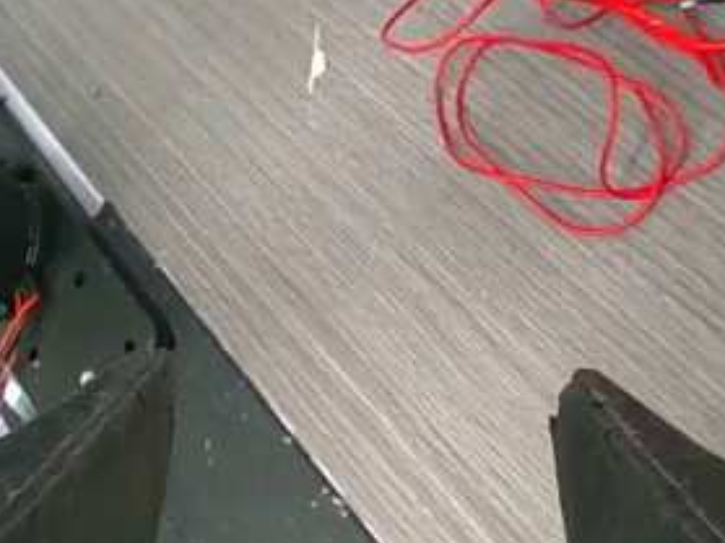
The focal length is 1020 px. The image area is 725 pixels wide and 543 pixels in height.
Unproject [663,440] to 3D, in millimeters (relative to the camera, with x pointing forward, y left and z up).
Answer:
(112, -33, -19)

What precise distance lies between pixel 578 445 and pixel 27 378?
32.8 centimetres

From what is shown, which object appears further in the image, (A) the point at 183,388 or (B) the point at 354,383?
(A) the point at 183,388

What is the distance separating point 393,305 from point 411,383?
0.084ft

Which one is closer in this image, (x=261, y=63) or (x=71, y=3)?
(x=261, y=63)

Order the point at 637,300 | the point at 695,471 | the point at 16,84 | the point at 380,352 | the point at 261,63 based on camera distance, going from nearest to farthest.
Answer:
1. the point at 695,471
2. the point at 637,300
3. the point at 380,352
4. the point at 261,63
5. the point at 16,84

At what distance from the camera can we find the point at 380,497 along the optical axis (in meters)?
0.322

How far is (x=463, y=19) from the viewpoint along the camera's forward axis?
0.318 metres

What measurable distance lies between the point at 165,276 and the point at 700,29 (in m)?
0.212

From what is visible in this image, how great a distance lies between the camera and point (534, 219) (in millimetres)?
299

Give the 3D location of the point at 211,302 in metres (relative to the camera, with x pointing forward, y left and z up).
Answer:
(0.371, 0.055, -0.011)

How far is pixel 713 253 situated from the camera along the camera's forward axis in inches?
10.51

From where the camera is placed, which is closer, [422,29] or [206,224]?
[422,29]

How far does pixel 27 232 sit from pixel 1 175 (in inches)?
0.99

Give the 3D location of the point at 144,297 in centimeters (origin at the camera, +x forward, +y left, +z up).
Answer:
(38.7, 8.3, -1.0)

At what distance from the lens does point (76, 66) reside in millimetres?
428

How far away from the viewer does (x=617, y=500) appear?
0.114 meters

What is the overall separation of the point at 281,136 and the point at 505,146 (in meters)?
0.089

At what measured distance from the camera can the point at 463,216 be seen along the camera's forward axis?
1.025ft

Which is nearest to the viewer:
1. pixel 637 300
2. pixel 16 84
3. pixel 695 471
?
pixel 695 471

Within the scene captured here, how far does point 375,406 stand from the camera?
0.325 m

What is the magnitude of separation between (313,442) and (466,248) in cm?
8.5

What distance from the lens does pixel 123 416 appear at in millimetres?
126
